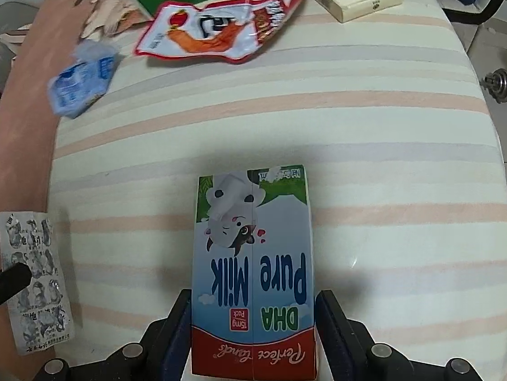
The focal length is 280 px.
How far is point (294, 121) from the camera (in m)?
0.18
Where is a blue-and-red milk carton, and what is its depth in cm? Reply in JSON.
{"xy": [253, 271], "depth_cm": 9.8}
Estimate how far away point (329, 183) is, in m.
0.17
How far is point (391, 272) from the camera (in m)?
0.16
